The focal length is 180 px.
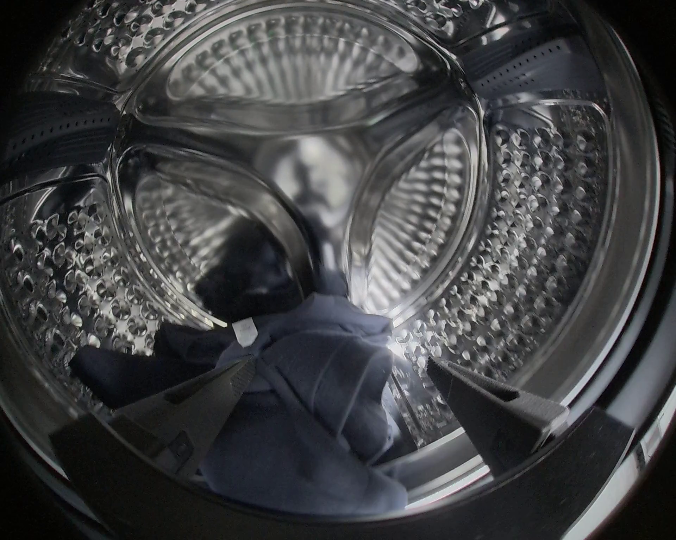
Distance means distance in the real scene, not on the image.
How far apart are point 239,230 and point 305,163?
96 mm

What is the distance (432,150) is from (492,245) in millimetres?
156

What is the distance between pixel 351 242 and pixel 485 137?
0.831ft

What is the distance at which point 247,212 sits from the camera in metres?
0.165

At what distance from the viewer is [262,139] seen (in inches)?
5.30

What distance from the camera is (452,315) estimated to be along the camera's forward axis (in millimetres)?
220

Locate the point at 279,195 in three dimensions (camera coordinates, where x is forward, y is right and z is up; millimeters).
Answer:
(161, -55, 70)

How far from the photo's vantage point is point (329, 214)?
17.6cm

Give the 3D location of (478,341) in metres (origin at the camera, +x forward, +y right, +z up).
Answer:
(0.190, 0.181, -0.092)

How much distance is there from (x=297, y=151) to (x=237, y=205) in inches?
3.06

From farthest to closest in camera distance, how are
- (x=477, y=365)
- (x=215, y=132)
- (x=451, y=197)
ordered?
(x=451, y=197), (x=477, y=365), (x=215, y=132)

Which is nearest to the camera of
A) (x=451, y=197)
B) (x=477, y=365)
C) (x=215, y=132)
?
(x=215, y=132)

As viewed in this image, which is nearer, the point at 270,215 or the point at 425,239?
the point at 270,215

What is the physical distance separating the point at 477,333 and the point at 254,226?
296 mm

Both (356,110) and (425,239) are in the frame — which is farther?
(425,239)

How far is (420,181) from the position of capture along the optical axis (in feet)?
0.668

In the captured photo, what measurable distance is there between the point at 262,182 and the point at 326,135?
7.3 cm

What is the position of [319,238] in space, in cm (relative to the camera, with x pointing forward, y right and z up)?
(18.5, -1.8, 3.2)

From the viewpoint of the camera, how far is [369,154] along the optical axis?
158 mm

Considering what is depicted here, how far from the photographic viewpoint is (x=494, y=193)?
0.204 metres

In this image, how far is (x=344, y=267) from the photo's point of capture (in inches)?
8.12

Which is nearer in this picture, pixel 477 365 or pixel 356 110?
pixel 356 110

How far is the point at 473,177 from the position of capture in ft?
0.722
